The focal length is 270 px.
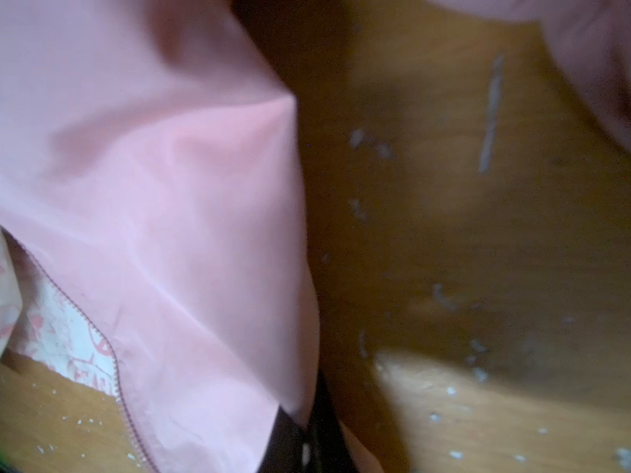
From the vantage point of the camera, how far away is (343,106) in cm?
9.7

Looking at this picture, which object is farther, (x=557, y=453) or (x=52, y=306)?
(x=52, y=306)

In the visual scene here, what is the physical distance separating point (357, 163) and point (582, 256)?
7.4cm

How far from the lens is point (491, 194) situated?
88mm

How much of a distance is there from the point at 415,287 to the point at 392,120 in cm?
5.8

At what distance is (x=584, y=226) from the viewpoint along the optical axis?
8.3 cm

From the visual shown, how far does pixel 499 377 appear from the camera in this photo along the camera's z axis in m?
0.099

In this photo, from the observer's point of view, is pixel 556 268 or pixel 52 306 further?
pixel 52 306

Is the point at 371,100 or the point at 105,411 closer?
the point at 371,100

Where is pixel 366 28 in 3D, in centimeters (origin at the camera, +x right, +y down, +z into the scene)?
(1.7, -6.6, 9.0)

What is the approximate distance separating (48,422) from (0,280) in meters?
0.143

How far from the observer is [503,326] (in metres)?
0.095

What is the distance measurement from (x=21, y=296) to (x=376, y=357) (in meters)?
0.274

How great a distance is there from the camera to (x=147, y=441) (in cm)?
18.0

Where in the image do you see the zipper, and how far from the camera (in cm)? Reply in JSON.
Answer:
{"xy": [122, 408], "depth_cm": 18.4}

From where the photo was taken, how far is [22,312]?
212 mm

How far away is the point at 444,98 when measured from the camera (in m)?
0.087

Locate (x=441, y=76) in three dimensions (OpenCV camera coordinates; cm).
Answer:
(4.0, -4.8, 8.6)
